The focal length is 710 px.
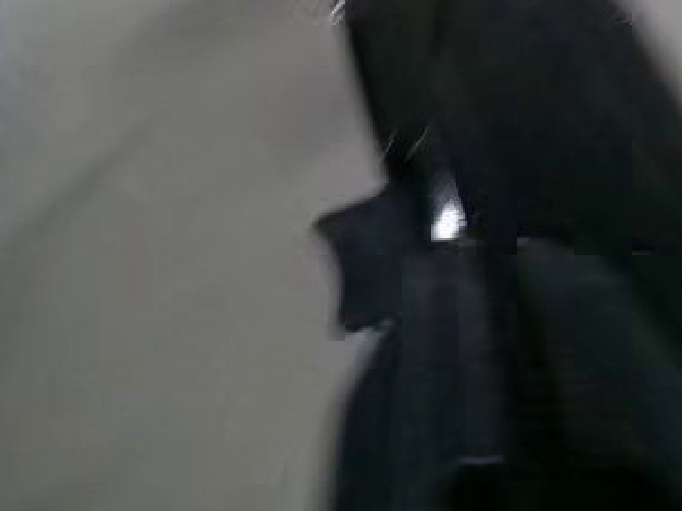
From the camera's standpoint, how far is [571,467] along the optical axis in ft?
0.19

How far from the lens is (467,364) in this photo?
65 mm

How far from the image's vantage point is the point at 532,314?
71 mm

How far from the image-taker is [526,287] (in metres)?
0.07

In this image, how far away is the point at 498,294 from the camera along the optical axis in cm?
7.4

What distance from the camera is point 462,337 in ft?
0.22

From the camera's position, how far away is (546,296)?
73mm
